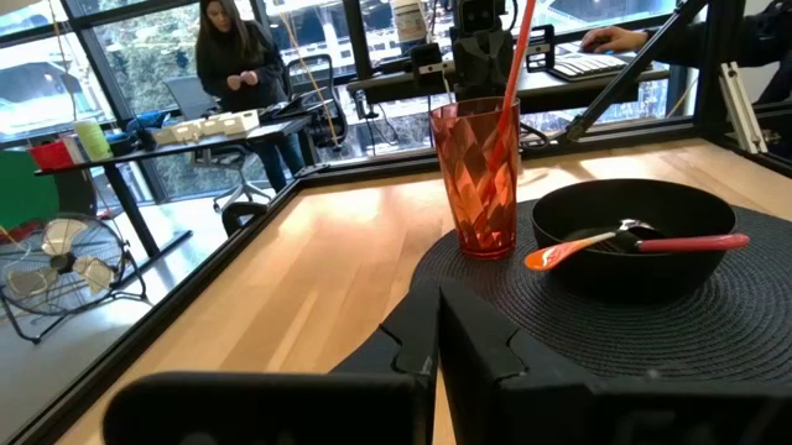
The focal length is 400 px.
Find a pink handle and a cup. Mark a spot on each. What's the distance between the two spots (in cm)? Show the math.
Pink handle: pixel (722, 241), depth ≈ 26.2 cm
Cup: pixel (477, 152), depth ≈ 39.7 cm
Gap in the image plane ≈ 16.0 cm
Depth gap = 39.7 - 26.2 = 13.5 cm
Distance = √(gap in the image plane² + depth gap²) = √(16.0² + 13.5²) = 20.9 cm
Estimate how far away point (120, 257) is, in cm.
250.9
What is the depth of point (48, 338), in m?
2.179
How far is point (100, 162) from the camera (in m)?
2.289
